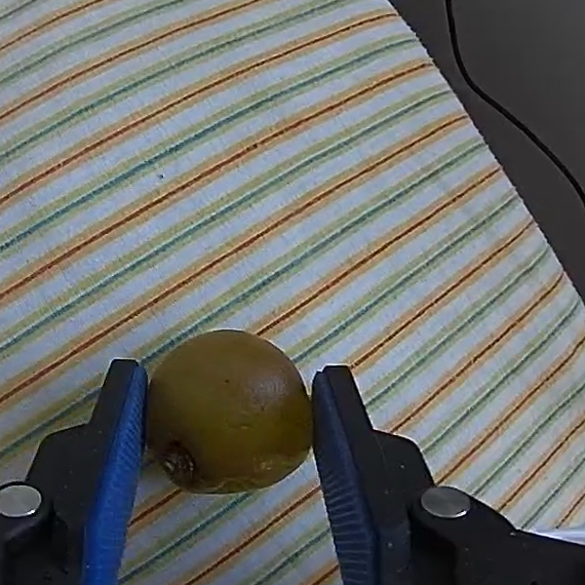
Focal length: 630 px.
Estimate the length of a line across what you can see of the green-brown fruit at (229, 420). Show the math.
Physical size ≈ 3.2 cm
Edge pixels: (229, 329), (229, 494)
Size in pixels = 494 - 329 = 165 px
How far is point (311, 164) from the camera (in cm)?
15.7
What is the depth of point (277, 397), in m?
0.113
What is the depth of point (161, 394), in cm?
11.7
